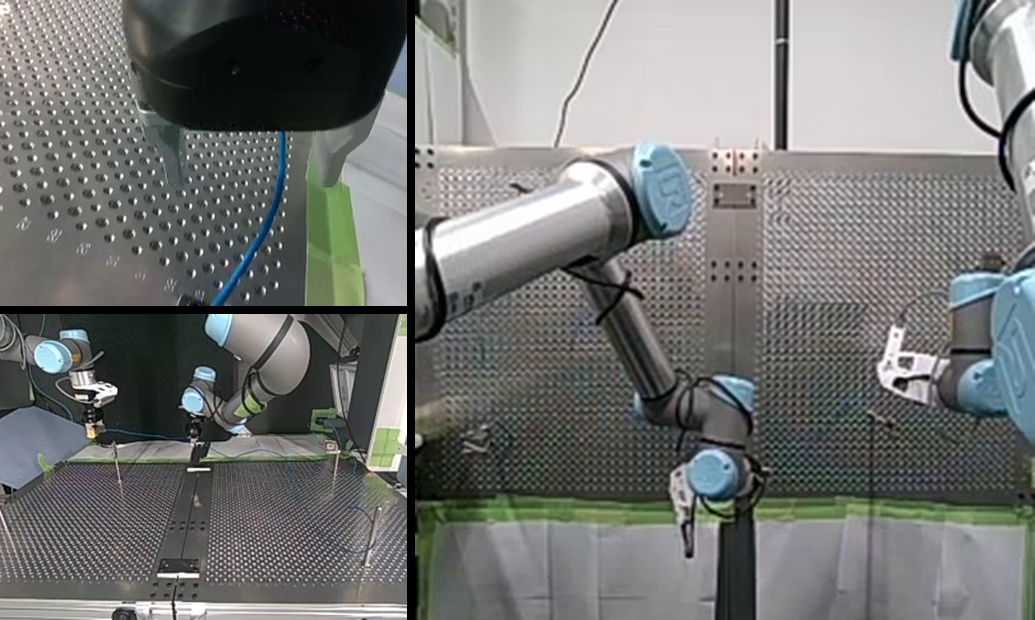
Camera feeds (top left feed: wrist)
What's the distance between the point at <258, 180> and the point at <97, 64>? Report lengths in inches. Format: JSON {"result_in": 8.7}
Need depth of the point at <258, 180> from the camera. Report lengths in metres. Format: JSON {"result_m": 0.368}
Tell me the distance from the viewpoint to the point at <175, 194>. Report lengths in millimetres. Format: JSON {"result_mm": 318}
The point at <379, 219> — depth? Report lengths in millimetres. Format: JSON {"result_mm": 389}
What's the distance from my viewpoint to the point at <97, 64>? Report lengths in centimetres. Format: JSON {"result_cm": 43.5}
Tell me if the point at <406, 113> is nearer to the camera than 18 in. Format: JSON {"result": false}
